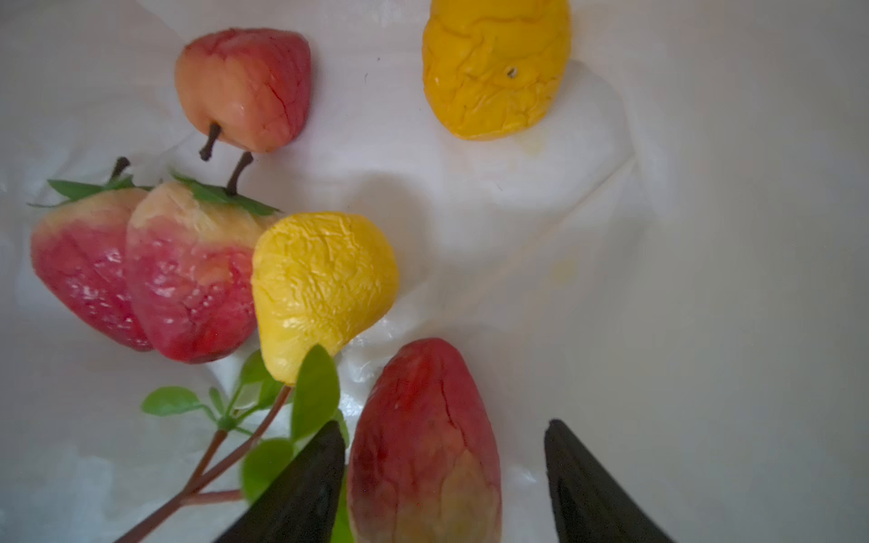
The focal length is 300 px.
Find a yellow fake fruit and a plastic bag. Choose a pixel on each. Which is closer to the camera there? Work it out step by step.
Yellow fake fruit: at (496, 46), depth ≈ 11.4 cm
Plastic bag: at (523, 227), depth ≈ 15.0 cm
Compare the depths: 11.4 < 15.0
Closer: yellow fake fruit
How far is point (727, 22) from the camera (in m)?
0.162
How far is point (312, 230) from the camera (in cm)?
10.9
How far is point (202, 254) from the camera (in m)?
0.119
